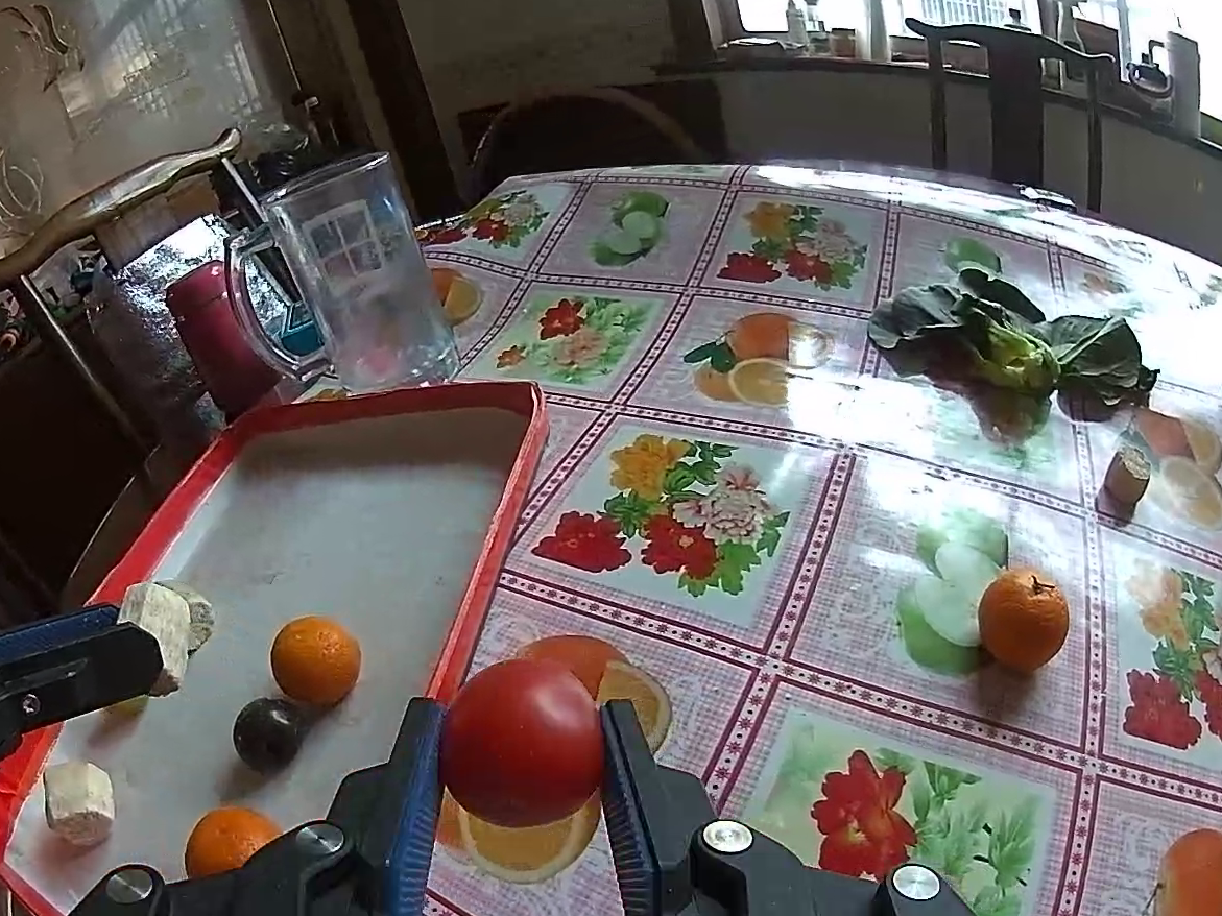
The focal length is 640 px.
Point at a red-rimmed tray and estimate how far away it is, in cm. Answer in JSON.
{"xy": [375, 513], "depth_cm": 31.3}
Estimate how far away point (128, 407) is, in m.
0.681
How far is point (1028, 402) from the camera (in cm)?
24.9
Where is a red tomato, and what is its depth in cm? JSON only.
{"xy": [520, 734], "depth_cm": 10.6}
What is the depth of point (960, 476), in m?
0.235
